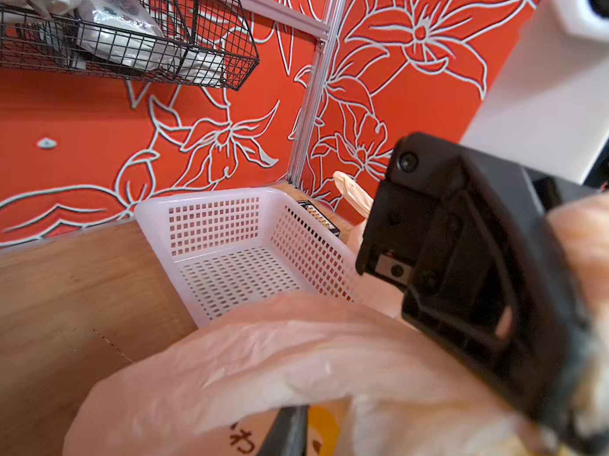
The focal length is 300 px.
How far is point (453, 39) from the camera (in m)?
0.643
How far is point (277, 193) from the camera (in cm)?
59.2
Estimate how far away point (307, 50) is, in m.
0.768
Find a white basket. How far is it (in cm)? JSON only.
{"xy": [241, 246], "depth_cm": 57.5}
